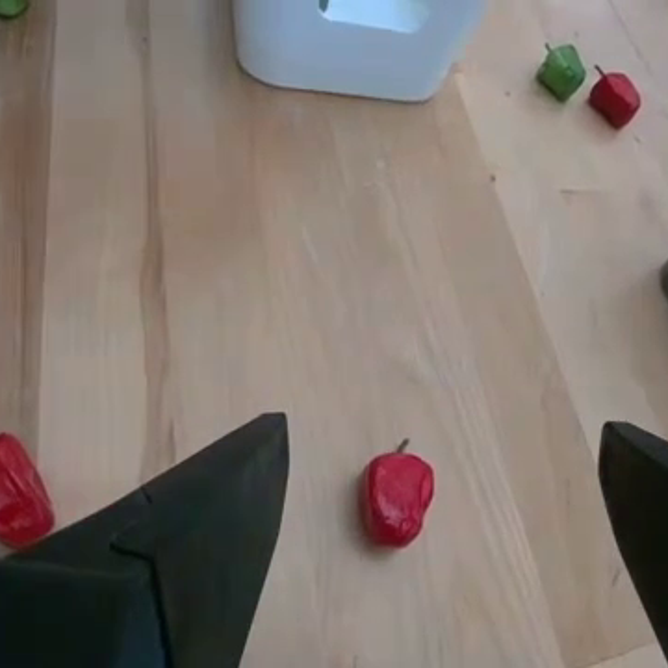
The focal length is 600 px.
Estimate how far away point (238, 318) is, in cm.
26.9
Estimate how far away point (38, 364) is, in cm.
23.3
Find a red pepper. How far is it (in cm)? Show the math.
Position in the image: (399, 500)
Edge pixels: (397, 449), (397, 548)
Apparent size = 548 − 449 = 99 px
True size ≈ 3.7 cm
Depth = focal length × true size / apparent size = 600 × 3.7 / 99 = 22.4 cm
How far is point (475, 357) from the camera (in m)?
0.298
